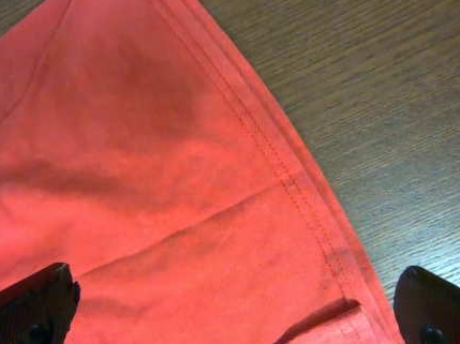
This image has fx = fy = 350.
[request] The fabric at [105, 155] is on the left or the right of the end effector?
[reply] Left.
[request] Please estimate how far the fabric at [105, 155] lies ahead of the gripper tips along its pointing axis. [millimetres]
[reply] 110 millimeters.
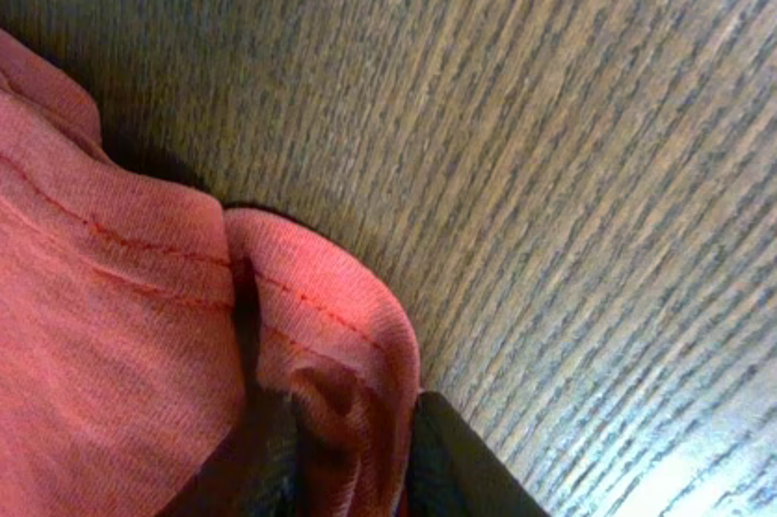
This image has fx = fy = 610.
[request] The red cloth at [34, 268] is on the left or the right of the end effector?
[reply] Left.
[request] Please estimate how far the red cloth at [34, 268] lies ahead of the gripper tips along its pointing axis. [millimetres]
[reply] 14 millimeters.
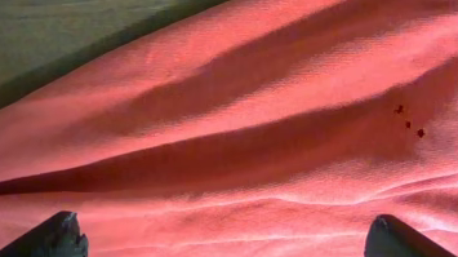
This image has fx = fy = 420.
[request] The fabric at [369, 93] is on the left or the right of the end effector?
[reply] Right.
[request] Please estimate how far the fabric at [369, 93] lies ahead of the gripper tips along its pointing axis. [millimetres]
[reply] 94 millimeters.
